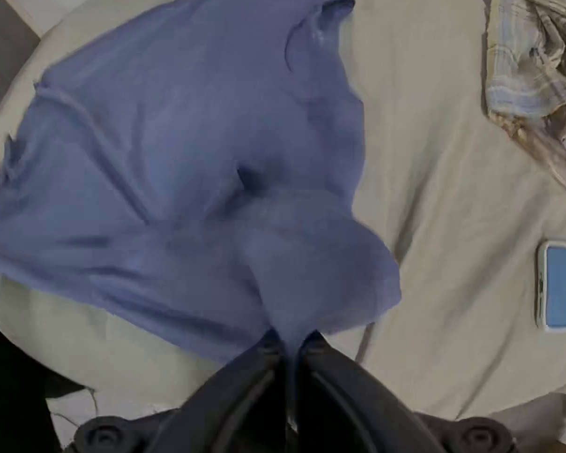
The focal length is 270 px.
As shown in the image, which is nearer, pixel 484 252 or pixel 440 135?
pixel 484 252

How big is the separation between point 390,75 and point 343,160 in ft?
0.385

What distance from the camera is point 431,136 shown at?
0.196 meters

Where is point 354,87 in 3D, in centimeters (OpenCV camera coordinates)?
(6.7, -13.0, 22.2)

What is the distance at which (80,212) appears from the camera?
203 millimetres

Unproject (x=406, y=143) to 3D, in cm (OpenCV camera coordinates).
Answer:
(10.2, -6.9, 19.8)

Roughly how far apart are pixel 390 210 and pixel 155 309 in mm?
197

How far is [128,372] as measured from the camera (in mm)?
190

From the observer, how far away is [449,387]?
145mm

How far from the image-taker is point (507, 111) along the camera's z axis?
180 mm

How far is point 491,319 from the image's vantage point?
150 mm

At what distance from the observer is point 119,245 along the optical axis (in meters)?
0.201

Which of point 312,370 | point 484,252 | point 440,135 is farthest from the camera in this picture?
point 440,135

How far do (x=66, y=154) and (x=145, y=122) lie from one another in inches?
3.84

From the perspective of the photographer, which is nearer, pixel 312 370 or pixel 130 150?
pixel 312 370

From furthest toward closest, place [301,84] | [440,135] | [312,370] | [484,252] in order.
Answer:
[301,84] > [440,135] > [484,252] > [312,370]

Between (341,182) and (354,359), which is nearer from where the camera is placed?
(354,359)

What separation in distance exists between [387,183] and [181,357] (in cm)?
21.0

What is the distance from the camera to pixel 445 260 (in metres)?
0.169

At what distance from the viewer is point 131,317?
0.193 m

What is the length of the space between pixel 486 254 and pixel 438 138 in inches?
4.12

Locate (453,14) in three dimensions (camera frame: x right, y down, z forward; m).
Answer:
(0.232, -0.291, 0.235)

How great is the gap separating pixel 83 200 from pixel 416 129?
0.307 meters
